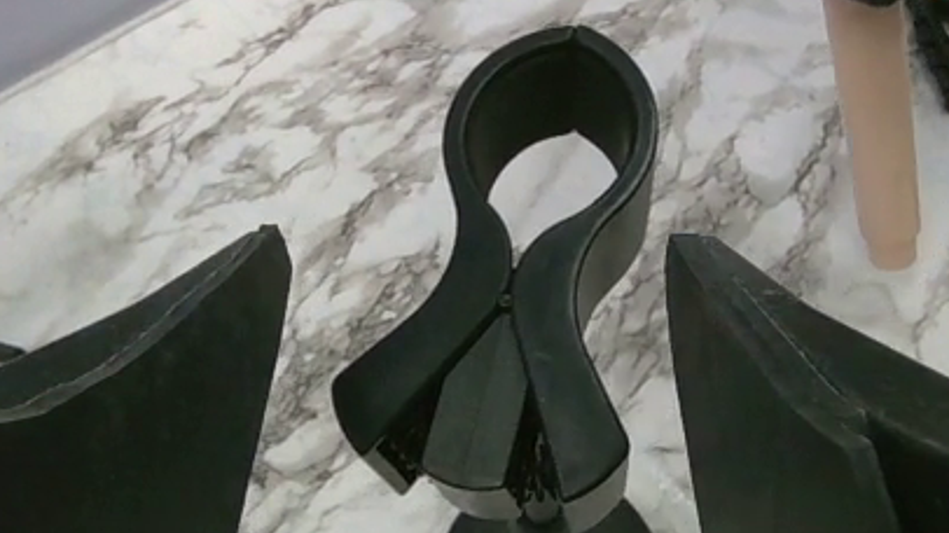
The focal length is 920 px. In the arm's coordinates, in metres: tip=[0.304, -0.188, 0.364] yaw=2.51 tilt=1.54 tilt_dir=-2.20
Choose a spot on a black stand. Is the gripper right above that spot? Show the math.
Black stand: at (482, 400)
Where the gripper would land: (492, 321)
Gap right in the image ~ -0.002 m
Gap up in the image ~ -0.014 m
Image right, in the arm's axes = (cos(yaw), sin(yaw)) = (cos(2.51), sin(2.51)) = (-0.807, 0.590)
Image up, in the arm's axes = (-sin(yaw), cos(yaw)) = (-0.590, -0.807)
Move = gap right * image right + gap up * image up = -0.002 * (-0.807, 0.590) + (-0.014) * (-0.590, -0.807) = (0.010, 0.010) m
New position = tip + move = (0.304, -0.188) + (0.010, 0.010) = (0.314, -0.178) m
Length of the move = sqrt(0.010**2 + 0.010**2) = 0.014 m
Lined up (within 0.02 m)? 0.014 < 0.02, so yes
